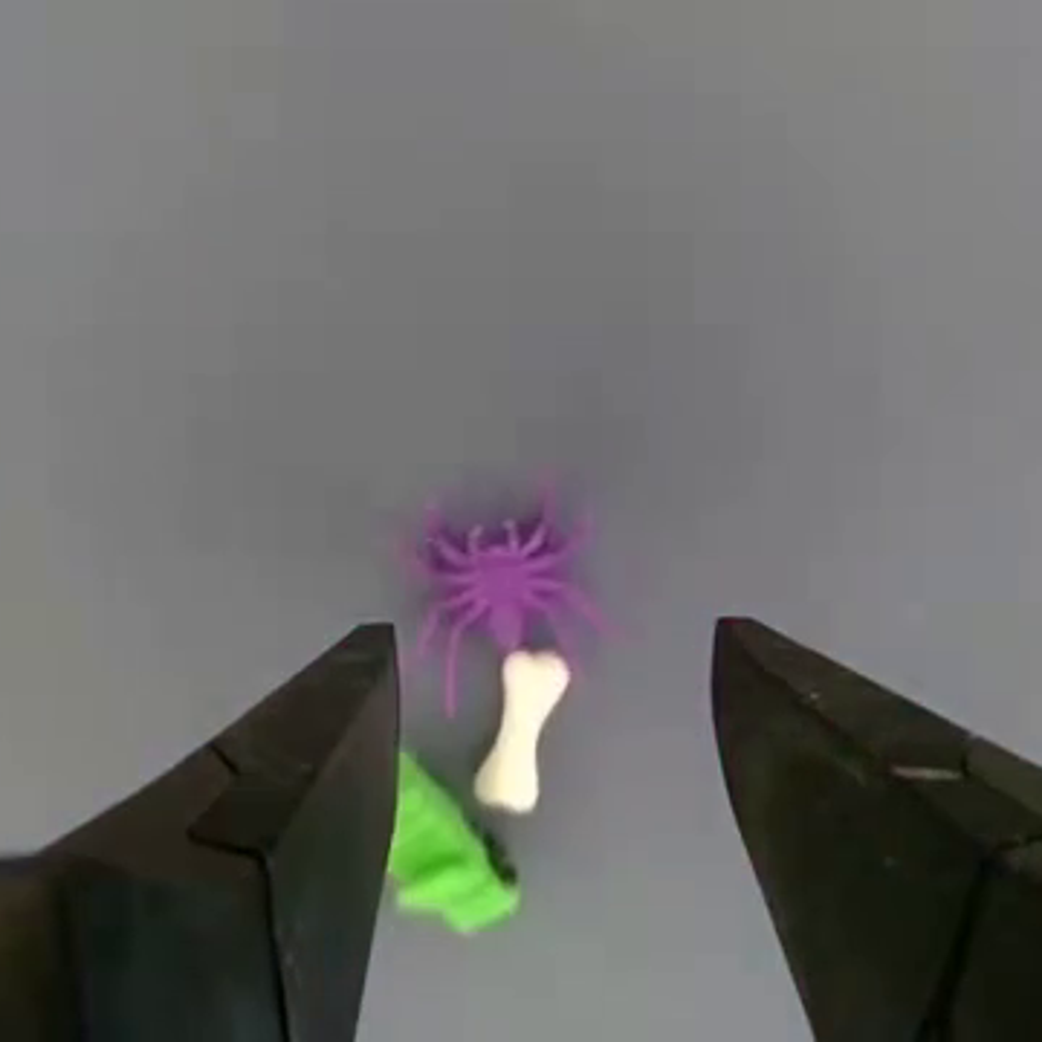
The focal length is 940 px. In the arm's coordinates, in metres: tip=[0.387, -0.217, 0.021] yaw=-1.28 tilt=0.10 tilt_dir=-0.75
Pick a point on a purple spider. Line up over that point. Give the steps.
Purple spider: pixel (502, 568)
Spot straight below the gripper: (523, 606)
Offset right in the image ≈ -0.004 m
Offset up in the image ≈ 0.005 m
Image right, in the arm's axes = (cos(yaw), sin(yaw)) = (cos(-1.28), sin(-1.28)) = (0.287, -0.958)
Image up, in the arm's axes = (-sin(yaw), cos(yaw)) = (0.958, 0.287)
Move = offset right × image right + offset up × image up = -0.004 × (0.287, -0.958) + 0.005 × (0.958, 0.287) = (0.004, 0.005) m
New position = tip + move = (0.387, -0.217) + (0.004, 0.005) = (0.391, -0.212) m
Length of the move = √(0.004² + 0.005²) = 0.006 m
Lined up before moving (within 0.02 m)? 0.006 < 0.02, so yes
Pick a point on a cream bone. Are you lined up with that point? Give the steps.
Cream bone: pixel (525, 733)
Spot straight below the gripper: (523, 606)
Offset right in the image ≈ 0.000 m
Offset up in the image ≈ -0.020 m
Image right, in the arm's axes = (cos(yaw), sin(yaw)) = (cos(-1.28), sin(-1.28)) = (0.287, -0.958)
Image up, in the arm's axes = (-sin(yaw), cos(yaw)) = (0.958, 0.287)
Move = offset right × image right + offset up × image up = 0.000 × (0.287, -0.958) + (-0.020) × (0.958, 0.287) = (-0.019, -0.006) m
New position = tip + move = (0.387, -0.217) + (-0.019, -0.006) = (0.368, -0.223) m
Length of the move = √((-0.019)² + (-0.006)²) = 0.01992 m
Lined up (within 0.02 m)? 0.01992 < 0.02, so yes
